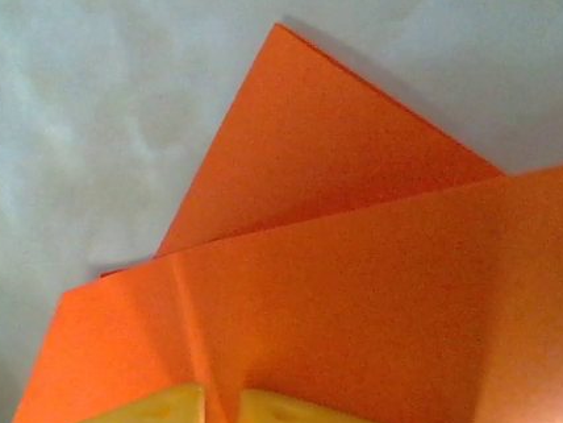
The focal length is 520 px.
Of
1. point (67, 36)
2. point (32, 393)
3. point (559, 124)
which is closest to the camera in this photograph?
point (559, 124)

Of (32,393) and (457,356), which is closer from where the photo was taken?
(457,356)

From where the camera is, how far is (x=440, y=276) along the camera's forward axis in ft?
0.22

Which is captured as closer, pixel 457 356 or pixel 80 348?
pixel 457 356

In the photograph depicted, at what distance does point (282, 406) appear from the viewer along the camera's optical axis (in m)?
0.08

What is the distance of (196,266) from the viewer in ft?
0.28

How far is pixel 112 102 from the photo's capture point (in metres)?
0.09

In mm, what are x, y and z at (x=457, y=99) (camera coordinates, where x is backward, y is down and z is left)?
(-66, -14, -21)

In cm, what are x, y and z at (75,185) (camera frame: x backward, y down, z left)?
(-9.8, -0.5, 4.0)

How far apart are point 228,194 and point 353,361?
3.1cm

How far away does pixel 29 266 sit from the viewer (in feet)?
0.36

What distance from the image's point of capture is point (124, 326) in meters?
0.10

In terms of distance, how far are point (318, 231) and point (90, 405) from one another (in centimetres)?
6.6

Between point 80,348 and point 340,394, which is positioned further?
point 80,348

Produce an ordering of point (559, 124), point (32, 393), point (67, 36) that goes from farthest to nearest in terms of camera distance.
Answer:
1. point (32, 393)
2. point (67, 36)
3. point (559, 124)

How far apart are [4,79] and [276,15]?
2.43 inches

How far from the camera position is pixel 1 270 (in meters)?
0.11

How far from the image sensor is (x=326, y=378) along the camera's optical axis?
7.7cm

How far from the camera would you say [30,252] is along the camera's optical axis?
0.355ft

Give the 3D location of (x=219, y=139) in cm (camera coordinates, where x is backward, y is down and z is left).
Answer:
(-7.9, -1.1, 1.0)

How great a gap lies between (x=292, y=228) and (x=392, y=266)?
0.01 meters
